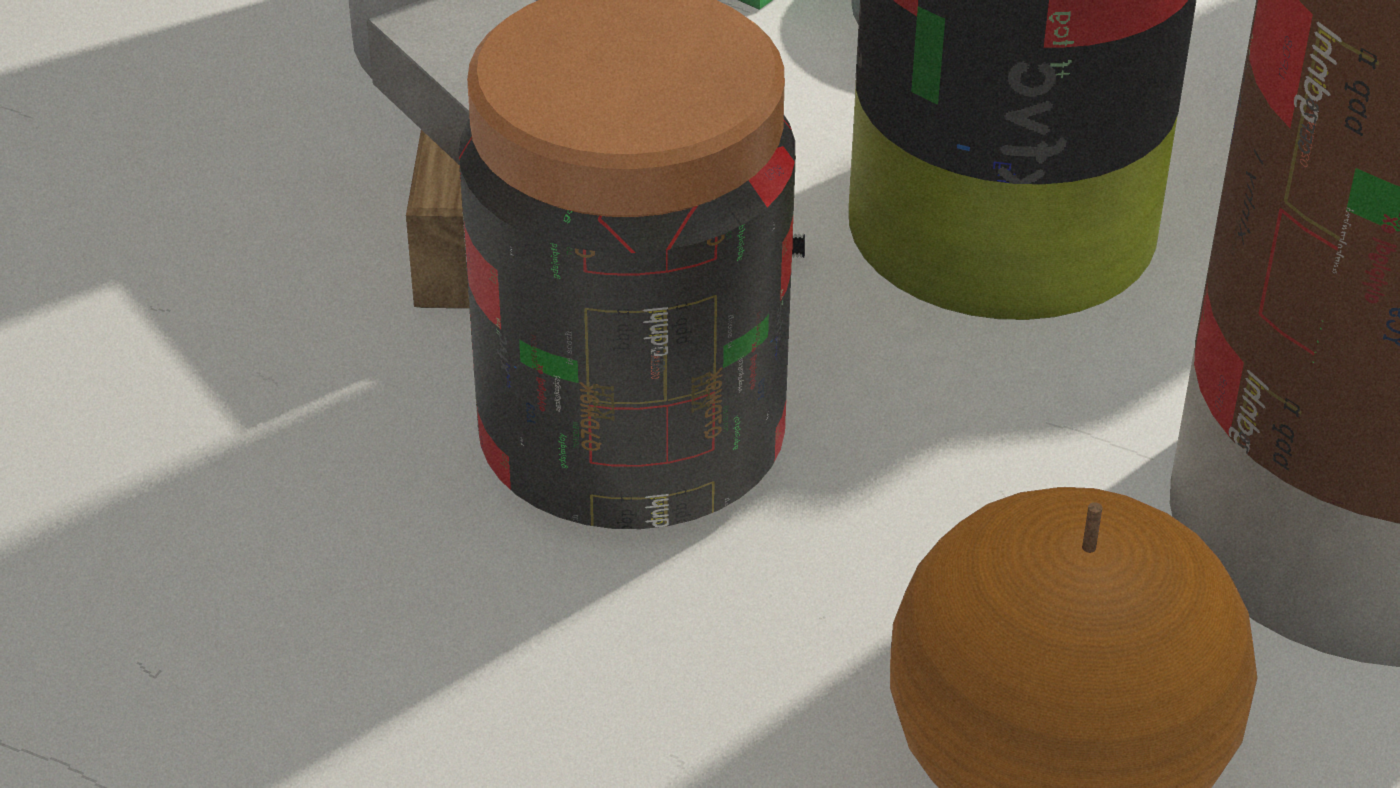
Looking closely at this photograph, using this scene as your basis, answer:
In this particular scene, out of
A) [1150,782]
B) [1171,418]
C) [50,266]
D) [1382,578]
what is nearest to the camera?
[1150,782]

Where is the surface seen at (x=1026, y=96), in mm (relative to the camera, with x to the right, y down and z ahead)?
(71, -65, 558)

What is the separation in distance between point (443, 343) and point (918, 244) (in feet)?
0.371

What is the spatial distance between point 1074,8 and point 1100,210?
0.192ft

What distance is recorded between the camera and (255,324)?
1.963 ft

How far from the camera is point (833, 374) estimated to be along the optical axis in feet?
1.924

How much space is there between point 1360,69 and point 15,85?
37.2cm

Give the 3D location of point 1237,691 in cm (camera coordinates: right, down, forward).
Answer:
(9.6, 5.3, 45.8)

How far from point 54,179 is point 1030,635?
306mm

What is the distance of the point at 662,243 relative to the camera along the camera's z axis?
49.1 cm

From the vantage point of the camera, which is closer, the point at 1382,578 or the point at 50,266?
the point at 1382,578

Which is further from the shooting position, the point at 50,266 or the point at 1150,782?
the point at 50,266

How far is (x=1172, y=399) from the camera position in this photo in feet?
1.906

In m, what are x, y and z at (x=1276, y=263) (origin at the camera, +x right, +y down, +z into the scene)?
(0.108, -0.024, 0.479)

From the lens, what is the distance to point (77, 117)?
25.94 inches

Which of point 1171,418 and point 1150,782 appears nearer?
point 1150,782

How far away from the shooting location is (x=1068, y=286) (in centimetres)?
59.7

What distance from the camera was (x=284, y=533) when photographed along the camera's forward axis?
0.547 m

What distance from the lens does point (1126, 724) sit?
0.446m

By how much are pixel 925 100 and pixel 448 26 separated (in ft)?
0.383

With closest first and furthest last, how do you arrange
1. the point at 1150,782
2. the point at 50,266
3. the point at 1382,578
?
the point at 1150,782, the point at 1382,578, the point at 50,266

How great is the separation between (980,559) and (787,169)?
94 millimetres

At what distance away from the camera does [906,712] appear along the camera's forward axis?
1.541 feet
